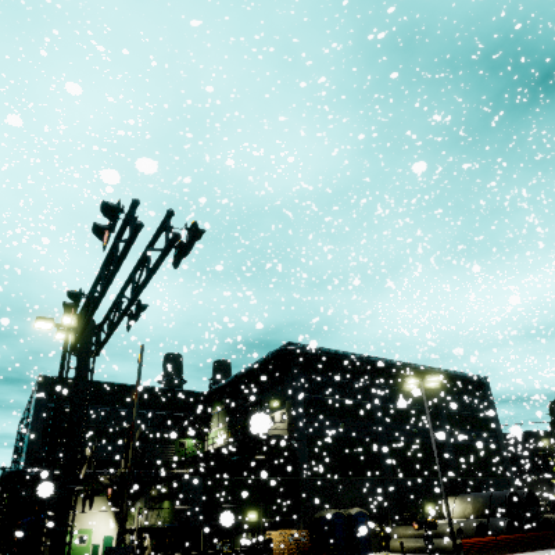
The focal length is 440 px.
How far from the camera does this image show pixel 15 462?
47.2 m

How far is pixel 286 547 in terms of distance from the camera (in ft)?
82.5

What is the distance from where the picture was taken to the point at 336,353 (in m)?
34.6

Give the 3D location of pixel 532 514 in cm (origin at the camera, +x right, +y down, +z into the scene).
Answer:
(1889, 1787, 3215)

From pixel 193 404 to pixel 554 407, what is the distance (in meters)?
47.5

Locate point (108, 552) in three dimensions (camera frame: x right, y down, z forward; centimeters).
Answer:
(-446, 734, 1104)

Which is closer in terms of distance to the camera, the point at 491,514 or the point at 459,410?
the point at 491,514

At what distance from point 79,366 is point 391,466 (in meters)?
28.5

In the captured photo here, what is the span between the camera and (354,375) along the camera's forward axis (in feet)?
121

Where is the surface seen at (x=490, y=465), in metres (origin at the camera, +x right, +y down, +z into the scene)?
(19.91, 17.99, 40.82)

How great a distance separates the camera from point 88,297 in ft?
42.9

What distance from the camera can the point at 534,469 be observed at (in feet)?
194

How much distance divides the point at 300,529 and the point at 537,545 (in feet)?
47.0

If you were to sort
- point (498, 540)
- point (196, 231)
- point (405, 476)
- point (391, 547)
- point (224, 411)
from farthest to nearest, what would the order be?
point (224, 411)
point (405, 476)
point (391, 547)
point (498, 540)
point (196, 231)

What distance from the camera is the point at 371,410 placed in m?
36.1

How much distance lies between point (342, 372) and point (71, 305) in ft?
89.8

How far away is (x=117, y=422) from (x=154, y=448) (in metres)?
4.33

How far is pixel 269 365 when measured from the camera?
33.9 meters

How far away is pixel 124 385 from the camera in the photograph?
138ft

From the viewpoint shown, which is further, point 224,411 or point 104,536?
point 224,411

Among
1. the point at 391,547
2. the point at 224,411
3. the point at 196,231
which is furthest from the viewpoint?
the point at 224,411

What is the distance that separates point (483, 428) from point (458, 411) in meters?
3.38

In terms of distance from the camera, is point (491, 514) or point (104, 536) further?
point (104, 536)
